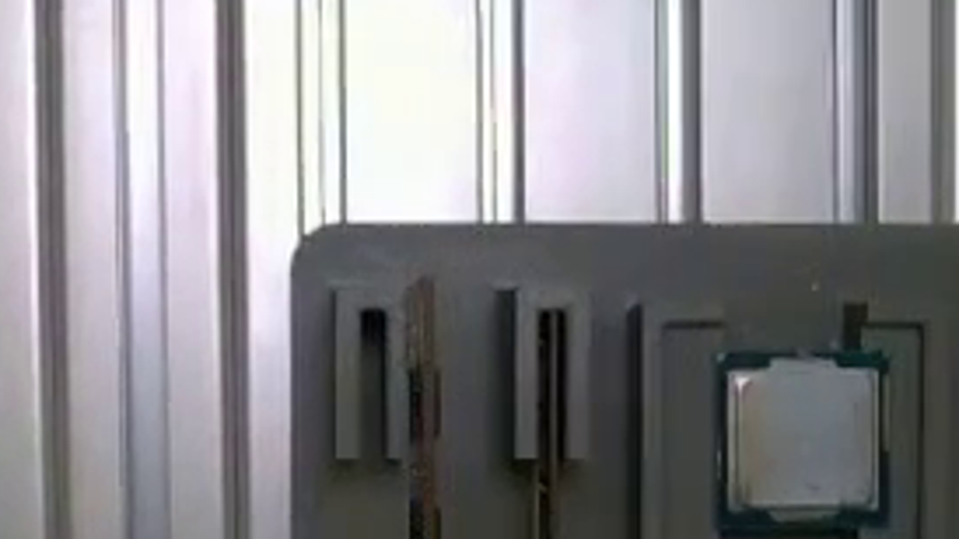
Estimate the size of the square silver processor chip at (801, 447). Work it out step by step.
Actual size ~ 3.6 cm
Edges: (801, 355), (801, 526)
Size in pixels = 526 - 355 = 171 px
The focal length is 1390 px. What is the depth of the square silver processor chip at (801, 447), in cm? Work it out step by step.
Depth = focal length * actual size / size in pixels = 1390 * 3.6 / 171 = 29.3 cm
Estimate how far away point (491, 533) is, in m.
0.30
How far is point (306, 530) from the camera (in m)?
0.30
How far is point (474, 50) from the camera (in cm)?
30.1
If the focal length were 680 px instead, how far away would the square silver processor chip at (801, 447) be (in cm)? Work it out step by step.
Depth = focal length * actual size / size in pixels = 680 * 3.6 / 171 = 14.3 cm
